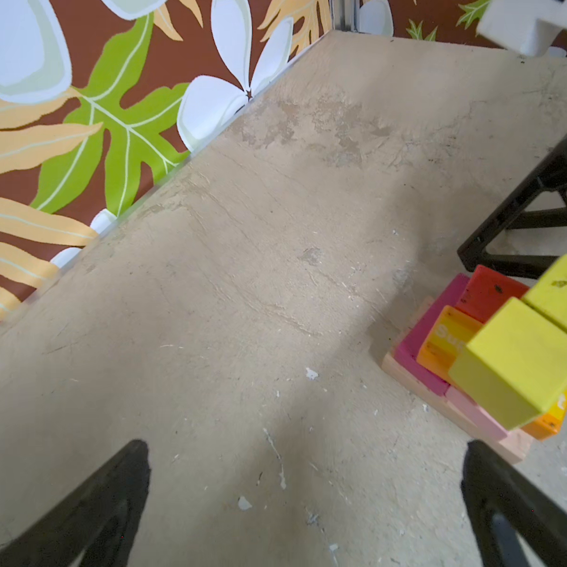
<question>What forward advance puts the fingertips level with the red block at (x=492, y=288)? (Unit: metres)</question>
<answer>0.079 m</answer>
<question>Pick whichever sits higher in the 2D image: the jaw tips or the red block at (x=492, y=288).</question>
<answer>the red block at (x=492, y=288)</answer>
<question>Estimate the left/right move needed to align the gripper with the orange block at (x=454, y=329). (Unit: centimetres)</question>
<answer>7.2 cm right</answer>
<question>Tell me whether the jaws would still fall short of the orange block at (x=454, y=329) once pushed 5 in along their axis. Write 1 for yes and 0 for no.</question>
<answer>0</answer>
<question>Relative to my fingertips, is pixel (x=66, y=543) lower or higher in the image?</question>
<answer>lower</answer>
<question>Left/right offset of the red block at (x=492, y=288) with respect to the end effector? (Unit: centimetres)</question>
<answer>9.6 cm right</answer>
